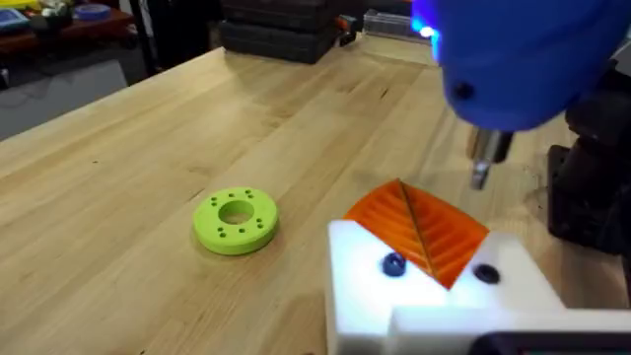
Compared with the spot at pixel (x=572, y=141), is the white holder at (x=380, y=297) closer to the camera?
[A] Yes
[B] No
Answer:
A
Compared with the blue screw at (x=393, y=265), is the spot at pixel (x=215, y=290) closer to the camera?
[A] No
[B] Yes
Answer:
A
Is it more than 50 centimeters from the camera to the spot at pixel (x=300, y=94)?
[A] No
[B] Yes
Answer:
B
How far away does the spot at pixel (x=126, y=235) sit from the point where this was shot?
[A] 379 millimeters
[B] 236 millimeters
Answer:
A
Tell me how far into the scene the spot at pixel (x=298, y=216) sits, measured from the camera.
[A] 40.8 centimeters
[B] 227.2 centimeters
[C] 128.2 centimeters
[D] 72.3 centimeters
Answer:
A
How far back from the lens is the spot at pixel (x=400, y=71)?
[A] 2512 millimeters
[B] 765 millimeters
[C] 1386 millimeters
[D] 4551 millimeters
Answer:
B
